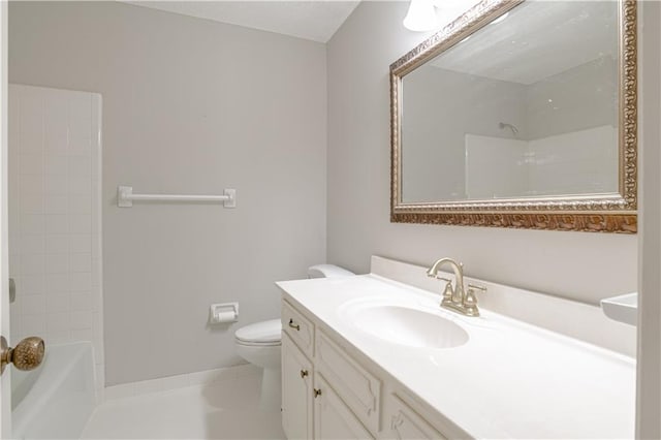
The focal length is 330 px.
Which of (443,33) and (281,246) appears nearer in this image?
(443,33)

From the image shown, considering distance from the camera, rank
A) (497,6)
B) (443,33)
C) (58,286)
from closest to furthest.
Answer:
(497,6)
(443,33)
(58,286)

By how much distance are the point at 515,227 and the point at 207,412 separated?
1834 millimetres

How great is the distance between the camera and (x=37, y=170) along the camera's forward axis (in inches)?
68.6

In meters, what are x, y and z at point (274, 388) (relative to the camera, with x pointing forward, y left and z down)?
(1.86, 0.32, 0.96)

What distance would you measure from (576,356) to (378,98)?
1.40m

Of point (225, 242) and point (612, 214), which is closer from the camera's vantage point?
point (612, 214)

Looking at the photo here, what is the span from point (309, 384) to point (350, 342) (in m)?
0.44

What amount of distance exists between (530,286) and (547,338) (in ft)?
0.56

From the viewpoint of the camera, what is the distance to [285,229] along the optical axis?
2271 mm

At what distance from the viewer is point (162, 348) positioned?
2.01 metres

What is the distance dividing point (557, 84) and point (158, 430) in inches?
87.9

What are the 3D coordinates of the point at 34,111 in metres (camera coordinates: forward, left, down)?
(1.74, 1.57, -0.58)

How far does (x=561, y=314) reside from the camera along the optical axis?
0.88 meters

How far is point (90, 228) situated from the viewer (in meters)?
1.84

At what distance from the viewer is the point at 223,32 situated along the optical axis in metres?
2.10

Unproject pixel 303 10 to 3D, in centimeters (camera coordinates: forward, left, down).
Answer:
(198, 17, -127)

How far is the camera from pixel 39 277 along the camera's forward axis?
176cm

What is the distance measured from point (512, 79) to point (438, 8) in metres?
0.48

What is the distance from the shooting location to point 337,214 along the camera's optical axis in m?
2.21

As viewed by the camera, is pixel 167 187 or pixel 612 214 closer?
pixel 612 214

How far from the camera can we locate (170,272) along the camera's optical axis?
2014 millimetres

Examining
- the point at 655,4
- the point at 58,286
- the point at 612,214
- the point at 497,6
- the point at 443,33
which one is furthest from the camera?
the point at 58,286
